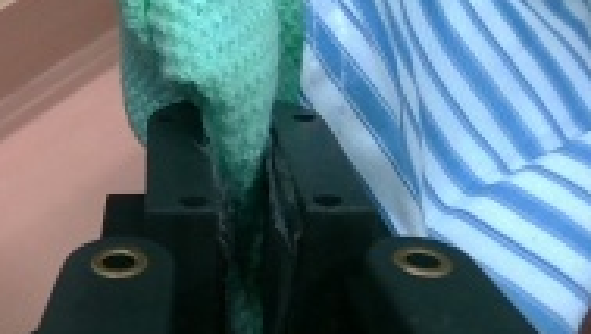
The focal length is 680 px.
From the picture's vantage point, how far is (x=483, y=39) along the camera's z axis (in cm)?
13.8

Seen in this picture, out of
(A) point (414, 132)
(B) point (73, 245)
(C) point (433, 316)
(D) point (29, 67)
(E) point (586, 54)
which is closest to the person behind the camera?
(C) point (433, 316)

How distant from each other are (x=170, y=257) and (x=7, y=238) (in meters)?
0.244

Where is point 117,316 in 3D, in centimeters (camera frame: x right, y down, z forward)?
(-1.7, 1.5, 6.5)

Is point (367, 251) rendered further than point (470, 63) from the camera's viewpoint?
No

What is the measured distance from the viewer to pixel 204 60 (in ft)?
0.309

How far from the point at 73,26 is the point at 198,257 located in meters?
0.279

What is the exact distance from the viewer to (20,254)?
28.5 centimetres

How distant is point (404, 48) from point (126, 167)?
0.683 feet

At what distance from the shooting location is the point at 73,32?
33.1cm

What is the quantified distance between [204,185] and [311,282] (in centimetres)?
1.8

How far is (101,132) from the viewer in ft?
1.046

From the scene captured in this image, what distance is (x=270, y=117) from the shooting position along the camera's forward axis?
10.4 cm

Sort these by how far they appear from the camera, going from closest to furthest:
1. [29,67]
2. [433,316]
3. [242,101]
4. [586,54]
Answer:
[433,316] → [242,101] → [586,54] → [29,67]

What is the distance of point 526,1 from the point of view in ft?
0.479

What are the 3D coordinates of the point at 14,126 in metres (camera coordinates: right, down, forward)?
(-0.139, -0.020, 0.318)

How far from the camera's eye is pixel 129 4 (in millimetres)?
99

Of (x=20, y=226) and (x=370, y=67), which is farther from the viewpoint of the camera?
(x=20, y=226)

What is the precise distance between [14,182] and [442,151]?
0.237 m

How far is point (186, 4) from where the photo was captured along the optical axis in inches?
3.76

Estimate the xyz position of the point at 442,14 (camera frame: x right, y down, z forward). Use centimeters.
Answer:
(2.7, -2.9, 13.6)

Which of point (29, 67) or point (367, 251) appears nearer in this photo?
point (367, 251)
